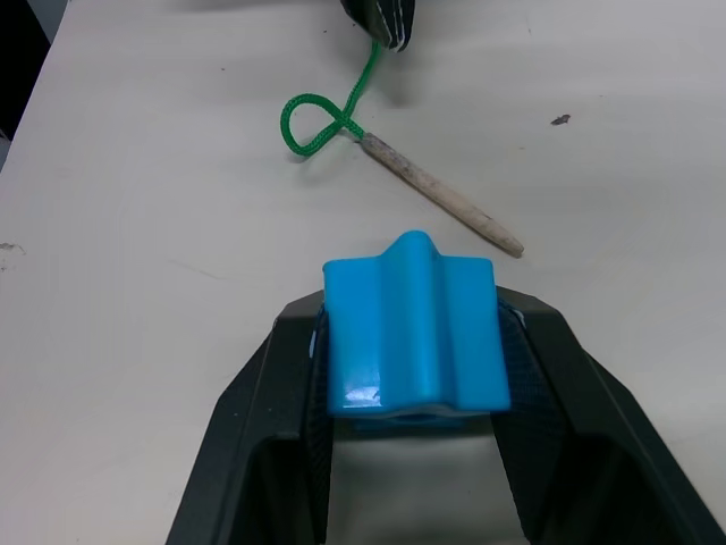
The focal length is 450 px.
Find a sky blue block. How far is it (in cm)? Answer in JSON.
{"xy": [412, 309], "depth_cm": 7.2}
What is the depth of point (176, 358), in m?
0.10
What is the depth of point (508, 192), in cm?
11.5
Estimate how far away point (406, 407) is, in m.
0.07
